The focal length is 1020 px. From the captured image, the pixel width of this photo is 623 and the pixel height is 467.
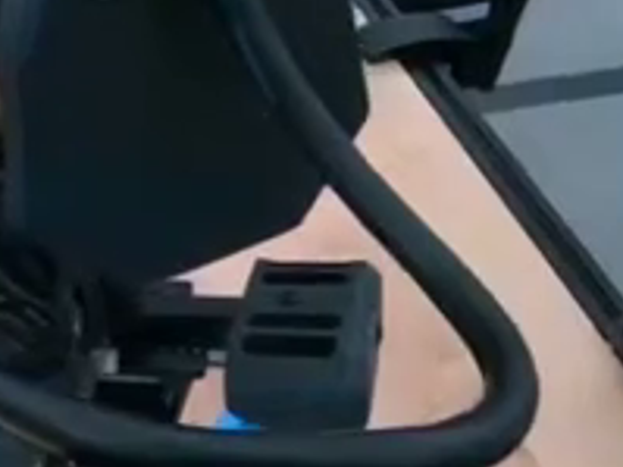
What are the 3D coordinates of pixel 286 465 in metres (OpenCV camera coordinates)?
(-0.002, 0.022, 0.098)

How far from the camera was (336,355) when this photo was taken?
23.6cm

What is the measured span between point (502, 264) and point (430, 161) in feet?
0.239

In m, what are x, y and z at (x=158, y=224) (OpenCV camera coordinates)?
(-0.025, -0.002, 0.168)

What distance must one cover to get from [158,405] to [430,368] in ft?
0.624

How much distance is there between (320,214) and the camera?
489mm

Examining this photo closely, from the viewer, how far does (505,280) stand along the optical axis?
1.554ft

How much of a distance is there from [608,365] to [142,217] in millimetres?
321

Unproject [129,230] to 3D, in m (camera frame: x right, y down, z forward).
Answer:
(-0.030, -0.001, 0.165)

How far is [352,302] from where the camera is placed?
0.250m

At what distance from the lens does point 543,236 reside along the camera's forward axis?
497 millimetres

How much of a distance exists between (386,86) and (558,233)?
12.6 cm

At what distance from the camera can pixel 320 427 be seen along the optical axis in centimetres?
23.3

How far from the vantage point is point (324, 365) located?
235mm

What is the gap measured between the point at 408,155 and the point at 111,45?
38.4 centimetres

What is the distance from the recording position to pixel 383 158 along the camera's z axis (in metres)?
0.524

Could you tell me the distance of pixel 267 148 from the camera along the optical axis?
17.5cm
